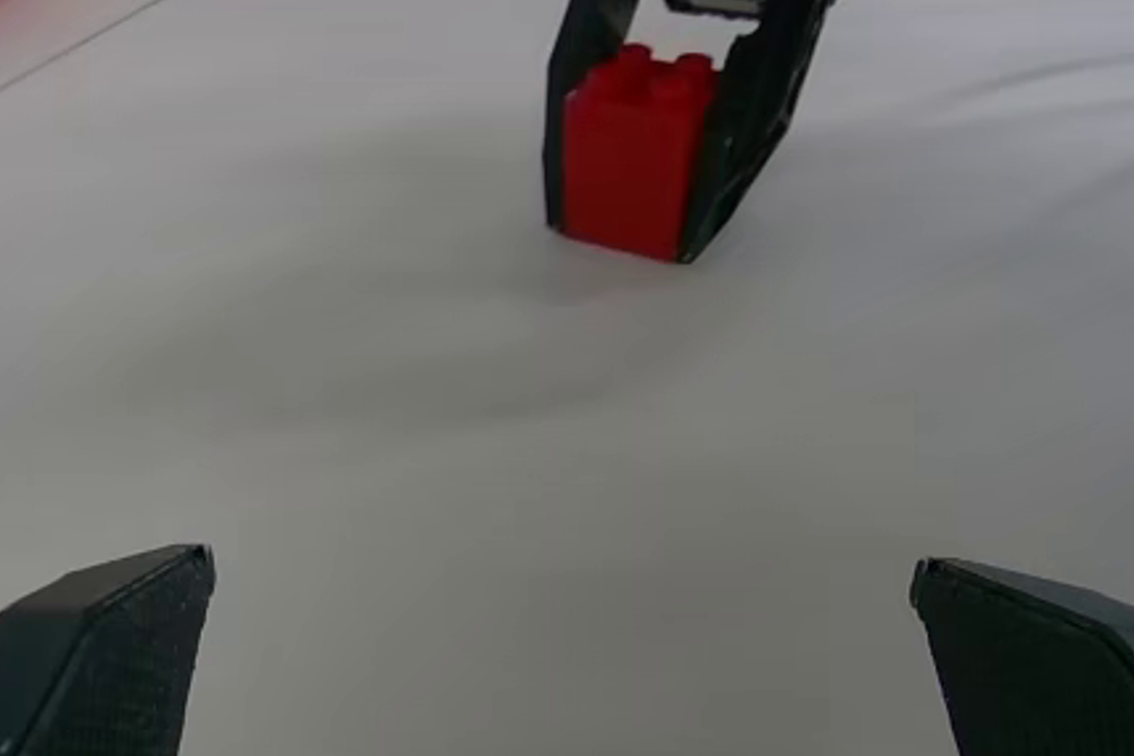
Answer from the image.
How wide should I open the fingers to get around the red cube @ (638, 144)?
About 0.033 metres.
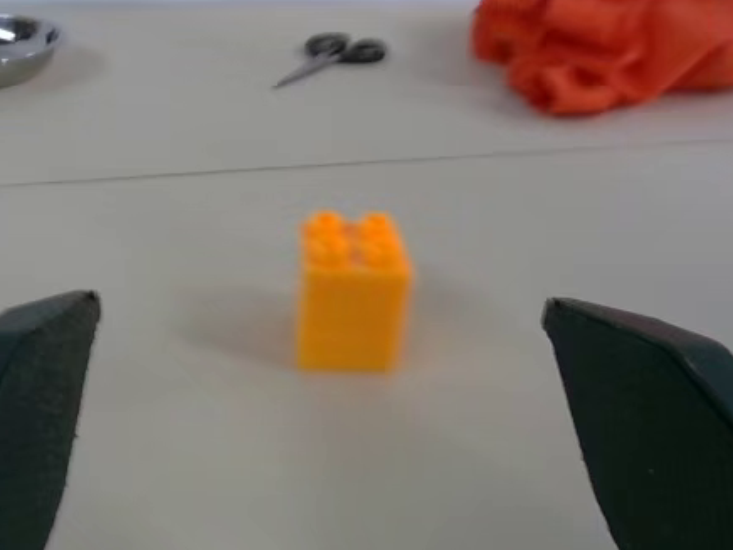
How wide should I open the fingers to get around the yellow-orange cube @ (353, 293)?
About 0.033 metres.
